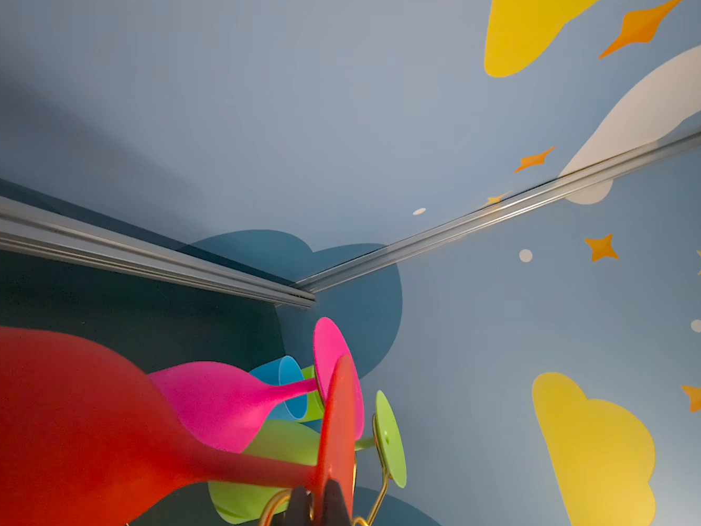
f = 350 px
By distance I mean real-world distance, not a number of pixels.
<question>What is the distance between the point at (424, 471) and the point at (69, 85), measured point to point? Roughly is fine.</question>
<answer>Approximately 34 inches.</answer>
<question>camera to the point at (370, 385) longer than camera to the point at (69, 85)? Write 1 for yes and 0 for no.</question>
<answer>1</answer>
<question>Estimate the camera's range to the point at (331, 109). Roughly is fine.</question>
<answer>Approximately 14 inches.</answer>
